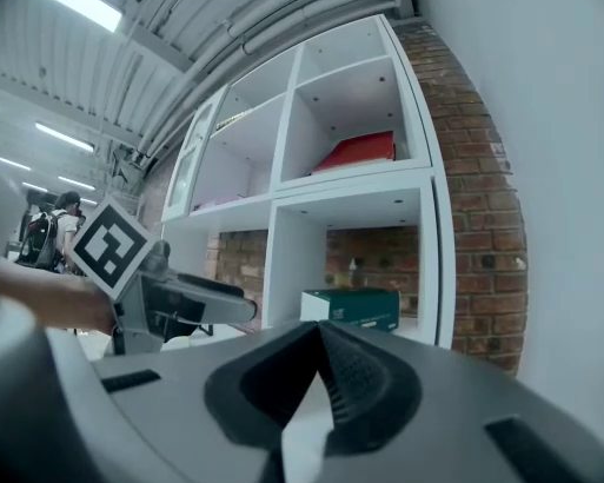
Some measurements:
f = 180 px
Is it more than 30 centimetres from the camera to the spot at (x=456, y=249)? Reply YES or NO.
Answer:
YES
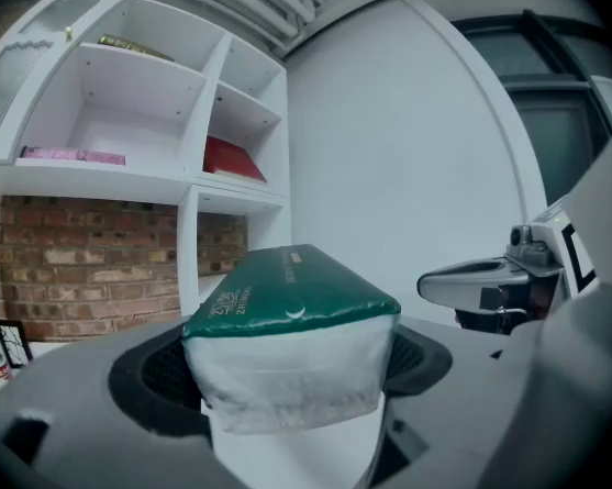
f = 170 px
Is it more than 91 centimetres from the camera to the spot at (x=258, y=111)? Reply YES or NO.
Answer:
NO
